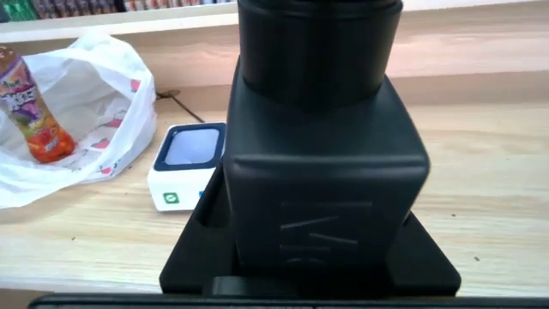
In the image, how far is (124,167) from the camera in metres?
0.44

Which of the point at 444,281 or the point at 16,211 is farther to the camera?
the point at 16,211

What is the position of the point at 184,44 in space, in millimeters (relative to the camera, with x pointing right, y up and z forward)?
(-197, 249, 630)

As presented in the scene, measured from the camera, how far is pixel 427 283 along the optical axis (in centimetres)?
6.3

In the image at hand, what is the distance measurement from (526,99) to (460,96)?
0.336ft

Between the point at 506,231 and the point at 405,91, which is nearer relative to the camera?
the point at 506,231

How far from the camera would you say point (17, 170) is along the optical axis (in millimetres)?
414

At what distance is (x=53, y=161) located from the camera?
476mm

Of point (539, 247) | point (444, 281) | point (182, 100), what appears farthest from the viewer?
point (182, 100)

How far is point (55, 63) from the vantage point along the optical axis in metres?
0.49

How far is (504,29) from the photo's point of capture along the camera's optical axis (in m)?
0.52

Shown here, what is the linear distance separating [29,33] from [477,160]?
31.50 inches

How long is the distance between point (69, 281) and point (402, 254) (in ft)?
1.19

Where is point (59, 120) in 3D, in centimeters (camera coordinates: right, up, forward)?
(-43.6, 7.0, 57.2)

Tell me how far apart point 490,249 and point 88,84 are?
705mm

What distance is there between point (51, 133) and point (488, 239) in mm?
631

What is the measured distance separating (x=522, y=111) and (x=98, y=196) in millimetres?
687

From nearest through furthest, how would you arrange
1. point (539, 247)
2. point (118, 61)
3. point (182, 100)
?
point (539, 247) → point (118, 61) → point (182, 100)

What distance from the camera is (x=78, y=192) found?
0.41m

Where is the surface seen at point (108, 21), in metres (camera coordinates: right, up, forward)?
(-0.317, 0.261, 0.541)

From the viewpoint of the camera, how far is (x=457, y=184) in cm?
35.4

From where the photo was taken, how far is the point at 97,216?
0.37m

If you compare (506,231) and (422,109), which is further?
(422,109)
